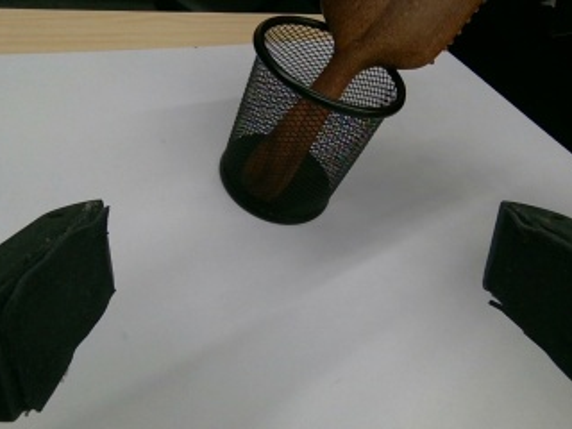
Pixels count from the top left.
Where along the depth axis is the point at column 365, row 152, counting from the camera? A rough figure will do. 344 millimeters
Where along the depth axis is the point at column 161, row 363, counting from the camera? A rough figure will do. 180 millimeters
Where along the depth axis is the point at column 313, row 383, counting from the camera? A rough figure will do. 200 millimeters
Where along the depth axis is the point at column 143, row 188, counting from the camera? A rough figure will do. 238 millimeters
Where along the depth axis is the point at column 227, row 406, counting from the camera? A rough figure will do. 179 millimeters
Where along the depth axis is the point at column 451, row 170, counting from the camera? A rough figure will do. 375 millimeters
